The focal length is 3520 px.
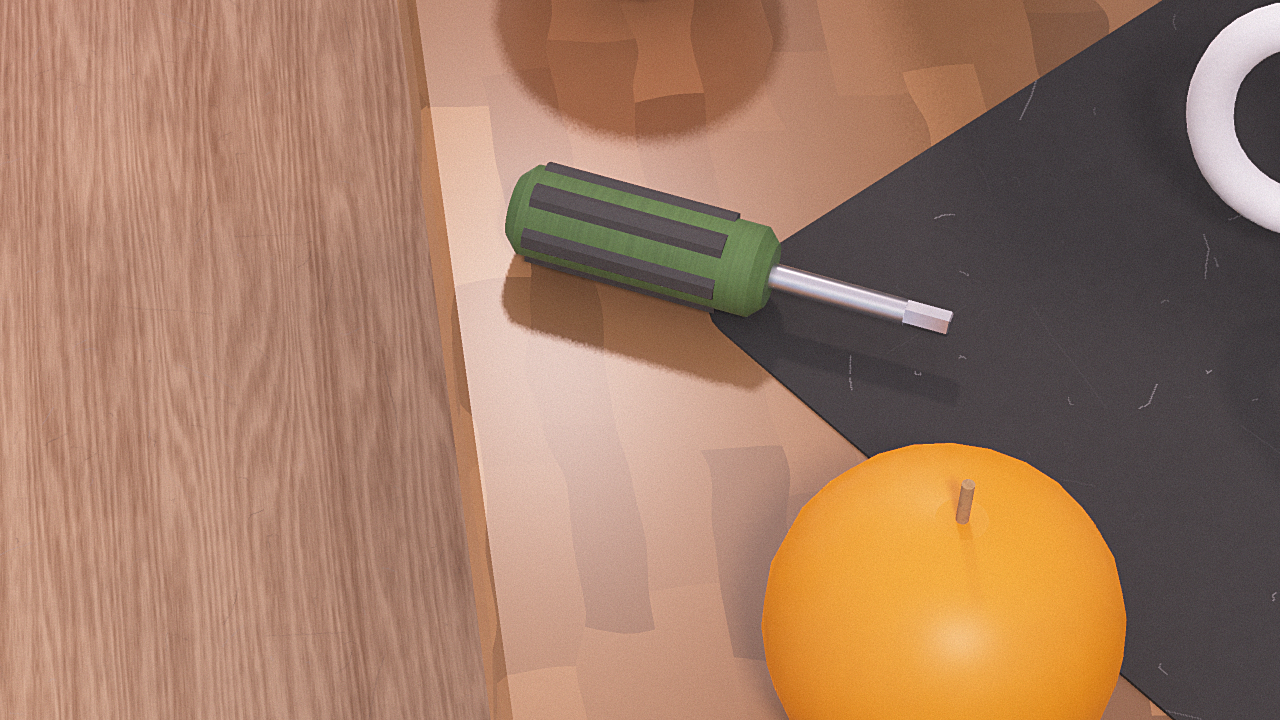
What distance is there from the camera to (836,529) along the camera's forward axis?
0.65 metres

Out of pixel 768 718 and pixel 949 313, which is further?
pixel 949 313

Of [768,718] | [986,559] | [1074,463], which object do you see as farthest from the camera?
[1074,463]

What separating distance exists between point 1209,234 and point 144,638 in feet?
2.66

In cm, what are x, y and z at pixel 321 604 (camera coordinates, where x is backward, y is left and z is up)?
(-152.4, 13.8, -10.6)

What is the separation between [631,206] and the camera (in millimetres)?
754

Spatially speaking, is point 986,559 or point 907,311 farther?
point 907,311

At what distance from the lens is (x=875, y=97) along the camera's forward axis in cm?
81.1

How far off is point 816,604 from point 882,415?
0.342 feet

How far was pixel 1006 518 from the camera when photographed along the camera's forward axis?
64.9cm

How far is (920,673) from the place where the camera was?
63.9cm

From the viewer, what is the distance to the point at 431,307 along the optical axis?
1.64 meters

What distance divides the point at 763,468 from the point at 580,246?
0.06 meters

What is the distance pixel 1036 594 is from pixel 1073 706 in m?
0.02

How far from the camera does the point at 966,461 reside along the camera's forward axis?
661mm

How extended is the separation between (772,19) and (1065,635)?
9.00 inches

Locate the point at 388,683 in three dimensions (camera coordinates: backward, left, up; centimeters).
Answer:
(-149.8, 10.7, -13.8)

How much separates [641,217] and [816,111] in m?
0.07

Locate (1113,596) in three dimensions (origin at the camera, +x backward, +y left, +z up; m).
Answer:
(-0.658, -0.088, -0.044)

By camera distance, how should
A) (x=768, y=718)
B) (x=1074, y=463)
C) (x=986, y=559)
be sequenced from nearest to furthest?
(x=986, y=559) < (x=768, y=718) < (x=1074, y=463)

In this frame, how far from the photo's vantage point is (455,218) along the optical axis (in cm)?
77.9

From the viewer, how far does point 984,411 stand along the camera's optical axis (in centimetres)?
74.8
